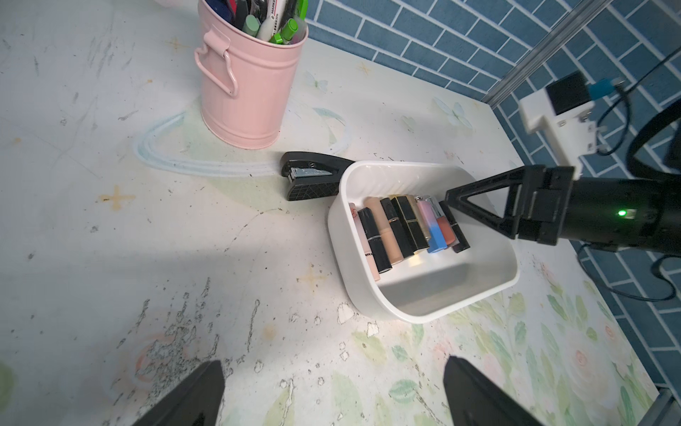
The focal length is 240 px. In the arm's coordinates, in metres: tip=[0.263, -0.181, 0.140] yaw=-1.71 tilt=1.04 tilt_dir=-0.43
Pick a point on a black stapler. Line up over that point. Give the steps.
Black stapler: at (313, 170)
Spot straight below the gripper: (264, 366)
Offset right in the image ≈ 0.026 m
Offset up in the image ≈ 0.190 m
Image right, in the arm's axes = (cos(yaw), sin(yaw)) = (cos(-1.71), sin(-1.71)) = (-0.139, -0.990)
Image up, in the arm's axes = (-sin(yaw), cos(yaw)) = (0.990, -0.139)
Move = offset right × image right + offset up × image up = 0.026 × (-0.139, -0.990) + 0.190 × (0.990, -0.139) = (0.184, -0.052) m
Goal = tip + move = (0.263, -0.181) + (0.184, -0.052) = (0.447, -0.233) m
Distance to move = √(0.184² + (-0.052)²) = 0.191 m
Lined up before the move (within 0.02 m)? 0.191 ≥ 0.02, so no
